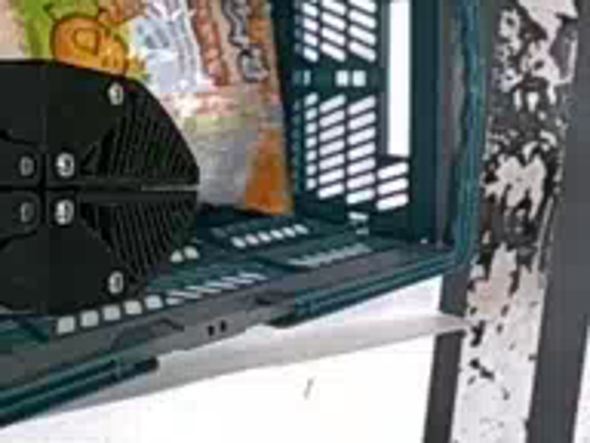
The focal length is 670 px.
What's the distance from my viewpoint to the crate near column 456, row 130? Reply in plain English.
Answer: Measured from the camera, the crate near column 456, row 130 is 35 cm away.
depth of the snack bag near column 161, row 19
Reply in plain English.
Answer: The snack bag near column 161, row 19 appears at a camera distance of 35 cm.
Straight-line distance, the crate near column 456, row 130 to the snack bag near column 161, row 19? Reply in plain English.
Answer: The distance from the crate near column 456, row 130 to the snack bag near column 161, row 19 is 16 cm.
